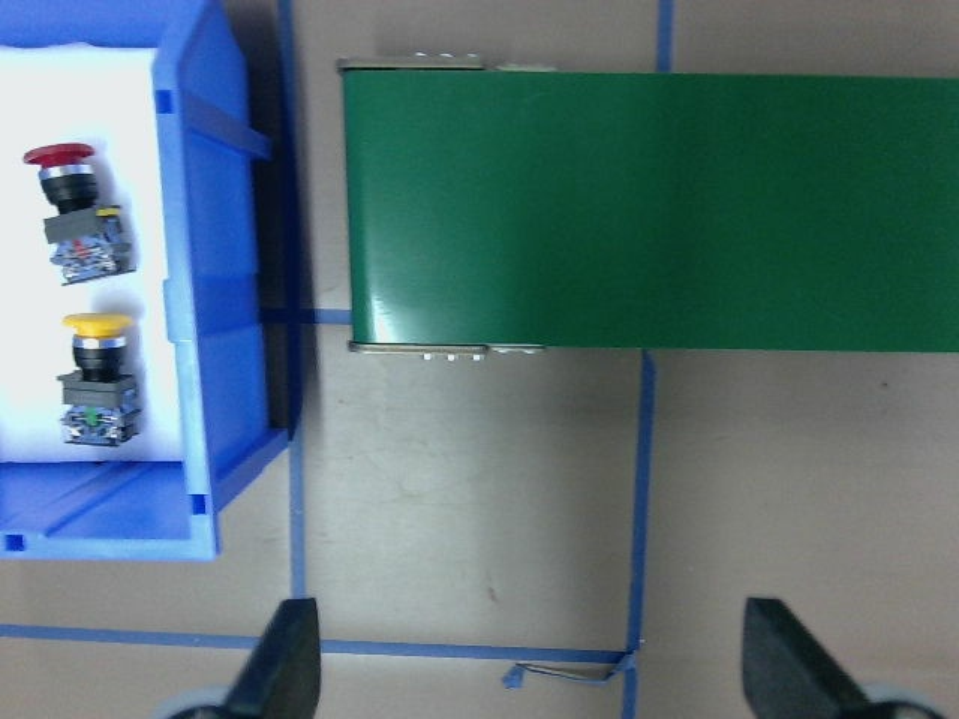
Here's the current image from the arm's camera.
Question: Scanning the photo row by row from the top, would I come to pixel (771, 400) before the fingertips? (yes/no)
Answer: Yes.

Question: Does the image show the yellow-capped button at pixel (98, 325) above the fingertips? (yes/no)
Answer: Yes.

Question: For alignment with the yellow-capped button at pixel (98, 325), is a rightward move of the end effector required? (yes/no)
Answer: No.

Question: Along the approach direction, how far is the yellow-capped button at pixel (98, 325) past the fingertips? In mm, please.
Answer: About 256mm.

